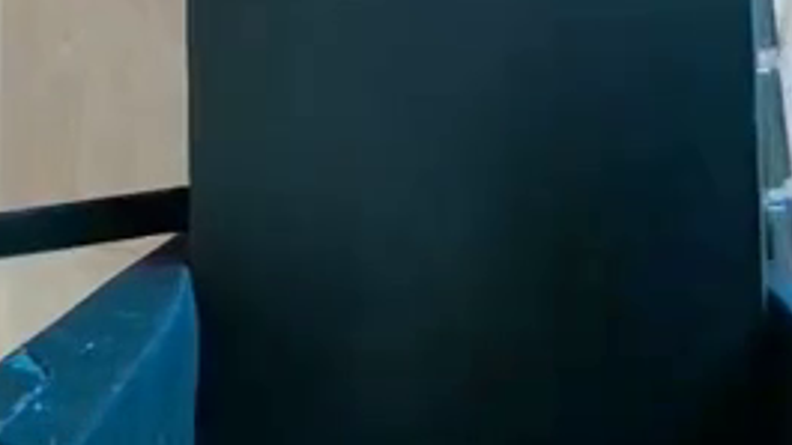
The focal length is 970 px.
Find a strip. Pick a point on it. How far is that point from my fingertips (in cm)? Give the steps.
Where the fingertips would meet: at (458, 270), depth ≈ 10.9 cm
Strip: at (470, 16), depth ≈ 8.6 cm
Ahead = object depth - fingertip depth = 8.6 - 10.9 = -2.3 cm
Right of the fingertips ≈ -0.1 cm
Down from the fingertips ≈ -2.6 cm
Total distance = sqrt(ahead^2 + right^2 + down^2) = sqrt((-2.3)^2 + (-0.1)^2 + (-2.6)^2) = 3.5 cm
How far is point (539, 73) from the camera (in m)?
0.09
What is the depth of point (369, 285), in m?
0.09
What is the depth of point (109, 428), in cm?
6.3
